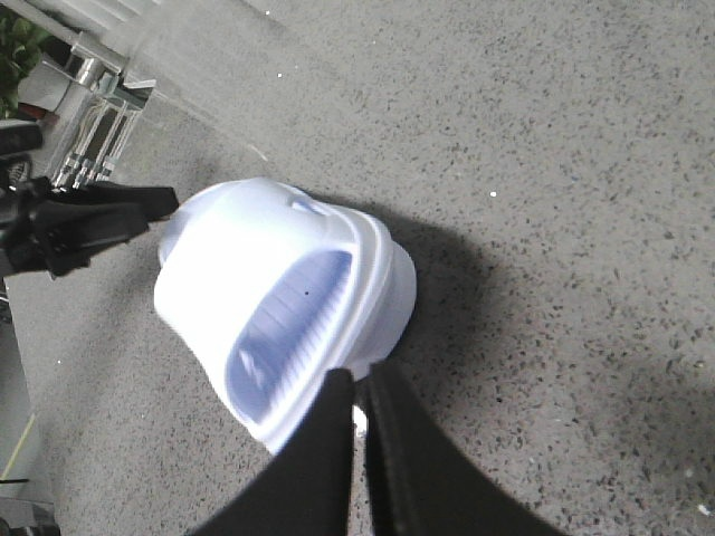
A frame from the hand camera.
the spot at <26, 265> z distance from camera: 38 cm
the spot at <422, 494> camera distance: 7 cm
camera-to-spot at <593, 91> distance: 25 cm
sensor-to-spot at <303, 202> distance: 25 cm
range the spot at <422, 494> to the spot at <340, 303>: 14 cm
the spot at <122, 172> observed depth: 80 cm
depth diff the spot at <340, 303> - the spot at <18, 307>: -72 cm
